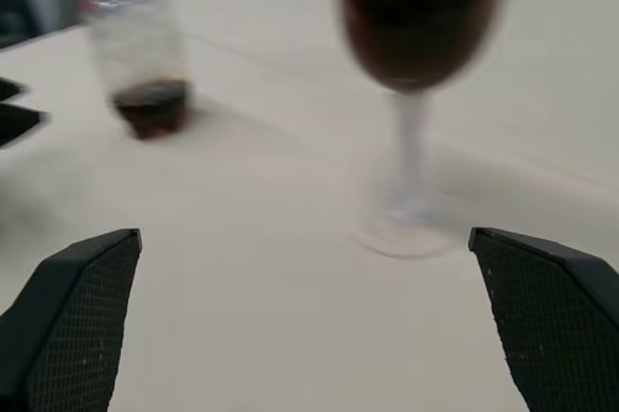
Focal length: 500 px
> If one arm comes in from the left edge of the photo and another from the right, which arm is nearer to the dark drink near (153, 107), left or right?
Left.
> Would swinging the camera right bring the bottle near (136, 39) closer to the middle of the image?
No.
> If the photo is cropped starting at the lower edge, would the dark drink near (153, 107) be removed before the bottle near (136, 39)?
Yes.
